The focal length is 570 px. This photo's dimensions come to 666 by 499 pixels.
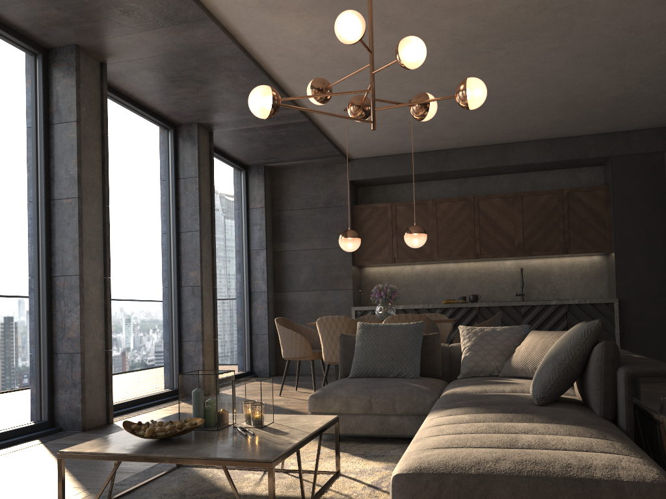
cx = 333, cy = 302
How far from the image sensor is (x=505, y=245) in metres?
7.70

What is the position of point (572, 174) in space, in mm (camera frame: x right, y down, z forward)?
(3255, -1740, 7821)

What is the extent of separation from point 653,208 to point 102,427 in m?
6.67

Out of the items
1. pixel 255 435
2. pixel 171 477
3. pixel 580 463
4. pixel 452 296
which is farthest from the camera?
pixel 452 296

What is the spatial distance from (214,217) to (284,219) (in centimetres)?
192

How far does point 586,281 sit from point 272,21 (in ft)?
18.0

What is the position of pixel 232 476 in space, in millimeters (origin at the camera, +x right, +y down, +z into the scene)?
(-516, 897, 2951)

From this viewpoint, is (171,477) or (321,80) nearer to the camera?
(171,477)

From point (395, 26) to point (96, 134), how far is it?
2550mm

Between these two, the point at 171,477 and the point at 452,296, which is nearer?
the point at 171,477

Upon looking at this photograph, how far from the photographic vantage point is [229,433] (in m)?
2.57

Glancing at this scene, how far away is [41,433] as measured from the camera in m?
4.24

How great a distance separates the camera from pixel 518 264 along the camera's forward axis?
7.99m

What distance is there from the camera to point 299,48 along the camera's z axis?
4.75 m

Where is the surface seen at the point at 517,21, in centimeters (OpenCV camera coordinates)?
(141, -216, 440)

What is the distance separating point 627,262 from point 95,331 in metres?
6.18

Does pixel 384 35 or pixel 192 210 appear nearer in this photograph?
pixel 384 35

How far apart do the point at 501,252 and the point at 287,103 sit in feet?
11.7

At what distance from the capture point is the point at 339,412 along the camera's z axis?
12.1 feet

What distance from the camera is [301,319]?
8.31 m

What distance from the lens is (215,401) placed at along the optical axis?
2.64 meters

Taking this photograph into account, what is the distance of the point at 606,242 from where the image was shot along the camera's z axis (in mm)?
7373

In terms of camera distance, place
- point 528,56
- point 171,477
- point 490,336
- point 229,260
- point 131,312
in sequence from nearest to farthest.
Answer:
point 171,477, point 490,336, point 528,56, point 131,312, point 229,260
